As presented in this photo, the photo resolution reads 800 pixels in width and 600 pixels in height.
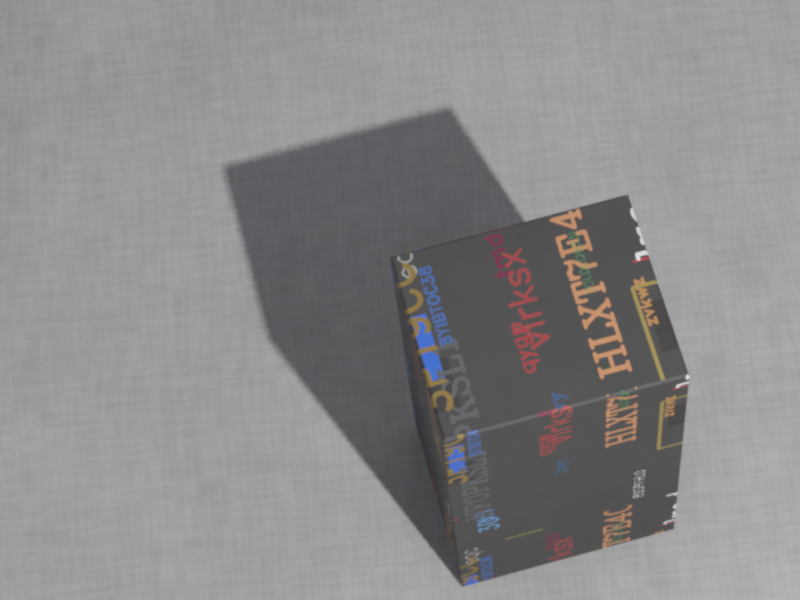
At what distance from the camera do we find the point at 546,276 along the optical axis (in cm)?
80.8

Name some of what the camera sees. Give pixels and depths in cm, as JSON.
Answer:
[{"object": "box", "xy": [544, 387], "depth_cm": 79.3}]

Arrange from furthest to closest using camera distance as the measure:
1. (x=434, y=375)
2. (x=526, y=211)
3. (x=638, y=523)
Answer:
(x=526, y=211)
(x=638, y=523)
(x=434, y=375)

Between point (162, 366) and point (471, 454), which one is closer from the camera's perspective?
point (471, 454)

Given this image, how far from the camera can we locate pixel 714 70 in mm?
997

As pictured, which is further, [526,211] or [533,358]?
[526,211]

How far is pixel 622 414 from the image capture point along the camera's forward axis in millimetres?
807

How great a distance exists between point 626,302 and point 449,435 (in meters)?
0.070

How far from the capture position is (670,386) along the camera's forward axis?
79.6 cm

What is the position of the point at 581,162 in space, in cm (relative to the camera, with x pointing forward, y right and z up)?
(98.4, 6.9, 5.2)

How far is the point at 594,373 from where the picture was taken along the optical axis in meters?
0.794

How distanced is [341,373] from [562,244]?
16.5 cm

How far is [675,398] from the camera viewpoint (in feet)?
2.645

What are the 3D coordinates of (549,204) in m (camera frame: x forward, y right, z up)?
(0.978, 0.056, 0.036)

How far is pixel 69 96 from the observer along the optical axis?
1010 millimetres

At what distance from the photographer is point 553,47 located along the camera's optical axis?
3.298 ft

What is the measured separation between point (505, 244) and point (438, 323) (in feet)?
0.111

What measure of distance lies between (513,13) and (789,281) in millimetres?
154
